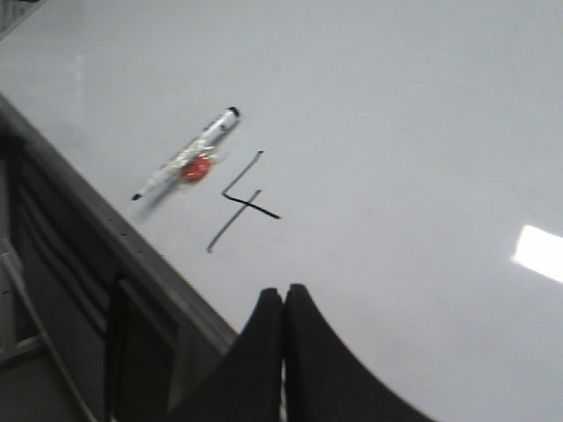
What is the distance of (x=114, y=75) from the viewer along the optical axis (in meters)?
0.578

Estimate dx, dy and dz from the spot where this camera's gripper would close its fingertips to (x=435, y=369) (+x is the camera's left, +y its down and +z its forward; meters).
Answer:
(-0.088, 0.067, 0.139)

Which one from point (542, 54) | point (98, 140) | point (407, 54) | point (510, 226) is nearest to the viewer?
point (510, 226)

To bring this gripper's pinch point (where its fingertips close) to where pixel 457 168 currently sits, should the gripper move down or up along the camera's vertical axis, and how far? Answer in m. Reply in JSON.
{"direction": "up", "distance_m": 0.056}

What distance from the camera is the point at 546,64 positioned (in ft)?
1.104

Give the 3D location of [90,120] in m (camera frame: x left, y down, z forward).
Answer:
(0.244, -0.103, 0.544)

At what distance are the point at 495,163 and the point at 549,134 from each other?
0.041 m

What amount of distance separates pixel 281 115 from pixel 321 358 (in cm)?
35.5

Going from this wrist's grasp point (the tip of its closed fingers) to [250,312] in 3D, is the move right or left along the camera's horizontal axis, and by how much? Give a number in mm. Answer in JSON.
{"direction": "left", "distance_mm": 26}

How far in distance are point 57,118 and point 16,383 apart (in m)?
0.937

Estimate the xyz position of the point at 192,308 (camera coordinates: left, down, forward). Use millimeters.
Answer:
(72, 83, 337)

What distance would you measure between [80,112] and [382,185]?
0.424 meters

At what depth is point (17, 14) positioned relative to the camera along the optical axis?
2.728ft

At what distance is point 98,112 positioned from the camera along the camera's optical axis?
0.548 metres

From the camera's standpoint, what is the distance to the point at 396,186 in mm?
328

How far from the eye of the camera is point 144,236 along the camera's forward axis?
0.402 m

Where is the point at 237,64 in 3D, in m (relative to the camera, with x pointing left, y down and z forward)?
(0.054, -0.155, 0.486)

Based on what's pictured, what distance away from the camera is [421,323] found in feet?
0.891

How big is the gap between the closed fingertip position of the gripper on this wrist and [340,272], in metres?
0.197

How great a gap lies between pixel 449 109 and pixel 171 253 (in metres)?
0.263

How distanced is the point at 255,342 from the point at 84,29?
74.2cm

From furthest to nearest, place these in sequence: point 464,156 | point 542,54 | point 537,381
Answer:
point 542,54
point 464,156
point 537,381

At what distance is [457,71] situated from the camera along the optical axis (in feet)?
1.193

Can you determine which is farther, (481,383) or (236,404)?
(481,383)

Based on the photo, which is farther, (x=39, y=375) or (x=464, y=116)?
(x=39, y=375)

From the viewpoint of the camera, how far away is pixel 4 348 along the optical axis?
1161 millimetres

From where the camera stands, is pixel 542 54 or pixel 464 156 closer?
pixel 464 156
